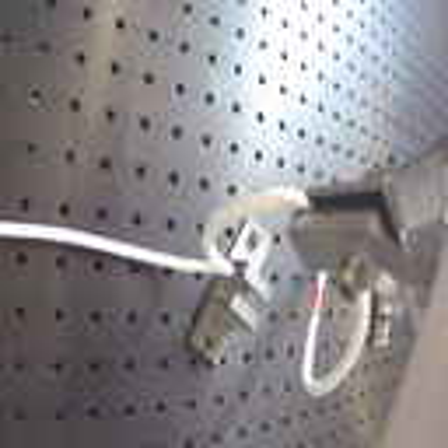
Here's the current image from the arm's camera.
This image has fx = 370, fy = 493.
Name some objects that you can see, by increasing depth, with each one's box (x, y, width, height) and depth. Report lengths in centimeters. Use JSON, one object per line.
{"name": "white cable", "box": [0, 220, 217, 53], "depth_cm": 18.4}
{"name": "metal bracket", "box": [189, 217, 84, 147], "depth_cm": 25.4}
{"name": "metal bracket", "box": [371, 298, 25, 48], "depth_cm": 38.9}

